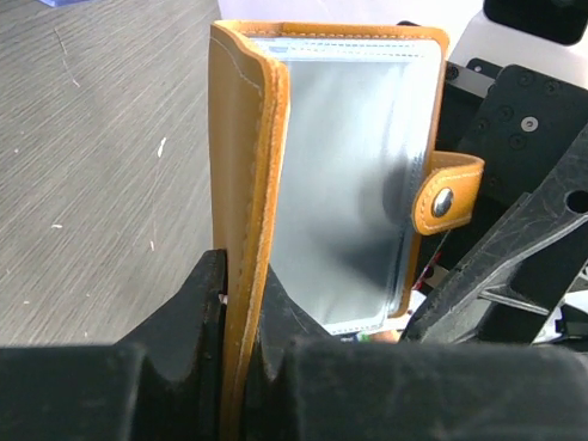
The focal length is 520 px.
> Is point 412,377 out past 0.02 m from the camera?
Yes.
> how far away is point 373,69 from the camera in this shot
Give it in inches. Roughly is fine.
6 in.
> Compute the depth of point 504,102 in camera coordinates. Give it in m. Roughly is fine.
0.20 m.
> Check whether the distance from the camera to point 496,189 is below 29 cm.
Yes.
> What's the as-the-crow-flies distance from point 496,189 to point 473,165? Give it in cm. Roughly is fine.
2 cm.
